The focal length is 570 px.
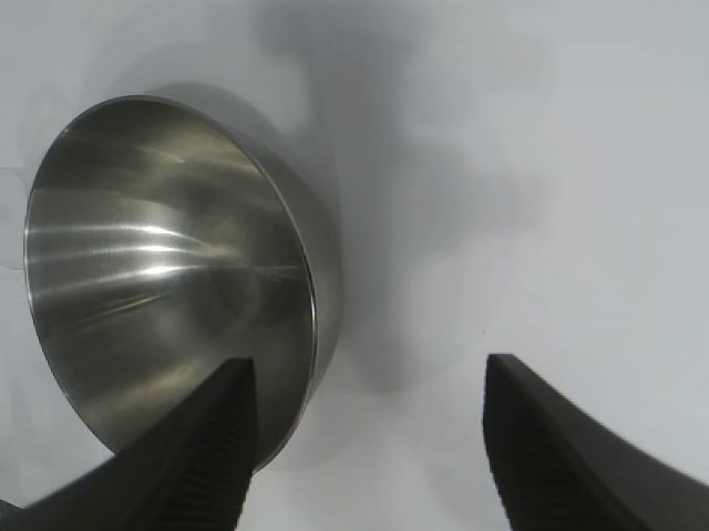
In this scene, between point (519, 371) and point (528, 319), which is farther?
point (528, 319)

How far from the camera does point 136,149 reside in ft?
1.095

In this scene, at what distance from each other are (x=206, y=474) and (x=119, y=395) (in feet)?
0.948

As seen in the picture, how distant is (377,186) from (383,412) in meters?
0.135

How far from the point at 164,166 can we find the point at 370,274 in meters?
0.145

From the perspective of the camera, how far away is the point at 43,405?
1.497 ft

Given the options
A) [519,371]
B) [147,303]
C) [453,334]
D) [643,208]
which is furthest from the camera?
[147,303]

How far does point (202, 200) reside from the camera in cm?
37.0

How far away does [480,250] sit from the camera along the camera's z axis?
30.9cm

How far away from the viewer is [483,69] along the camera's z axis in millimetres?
300

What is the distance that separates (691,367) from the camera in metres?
0.273

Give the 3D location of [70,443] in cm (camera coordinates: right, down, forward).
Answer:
(-22.5, 14.9, 44.9)

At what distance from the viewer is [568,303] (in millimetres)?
293

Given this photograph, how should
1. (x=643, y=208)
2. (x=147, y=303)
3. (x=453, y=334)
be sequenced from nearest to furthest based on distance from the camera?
(x=643, y=208)
(x=453, y=334)
(x=147, y=303)

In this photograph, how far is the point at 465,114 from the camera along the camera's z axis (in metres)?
0.306

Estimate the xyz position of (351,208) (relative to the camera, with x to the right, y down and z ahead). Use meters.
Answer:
(-0.004, -0.026, 0.337)

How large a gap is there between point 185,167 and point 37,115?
0.525 ft

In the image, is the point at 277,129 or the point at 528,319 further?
the point at 277,129

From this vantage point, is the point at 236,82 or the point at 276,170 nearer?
the point at 276,170

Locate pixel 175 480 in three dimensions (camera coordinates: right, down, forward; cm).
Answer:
(-2.4, 3.0, 7.5)

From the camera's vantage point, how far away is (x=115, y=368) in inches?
13.85

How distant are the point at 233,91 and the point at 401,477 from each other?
26.0 cm

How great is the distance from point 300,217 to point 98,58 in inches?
9.41
